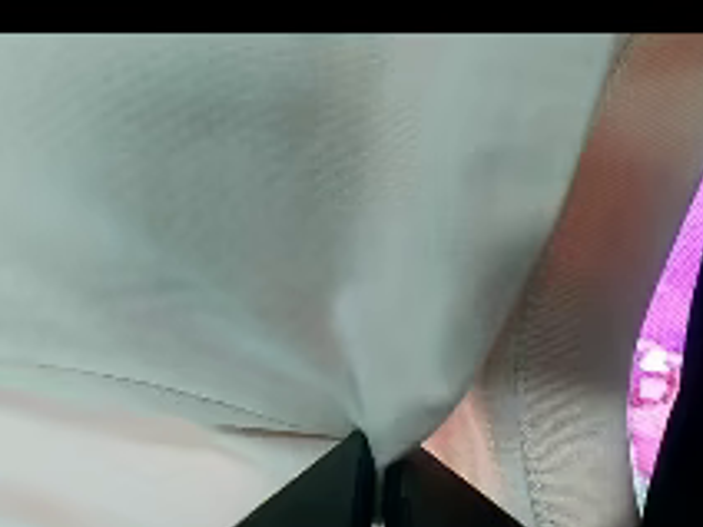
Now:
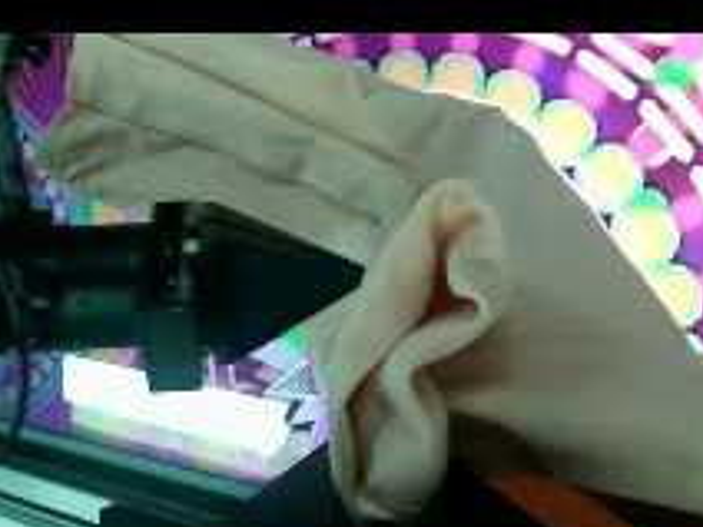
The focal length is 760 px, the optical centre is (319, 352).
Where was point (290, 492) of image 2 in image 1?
on the gripper
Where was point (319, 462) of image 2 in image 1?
on the gripper
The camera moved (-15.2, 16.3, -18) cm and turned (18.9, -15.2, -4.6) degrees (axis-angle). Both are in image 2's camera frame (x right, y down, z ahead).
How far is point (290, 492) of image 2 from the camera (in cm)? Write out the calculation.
Match in image 1: it moves with the camera, so can't triangulate
Depth by eye ~ 12.9 cm
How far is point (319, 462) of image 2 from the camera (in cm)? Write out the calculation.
Match in image 1: it moves with the camera, so can't triangulate
Depth by eye ~ 14.0 cm
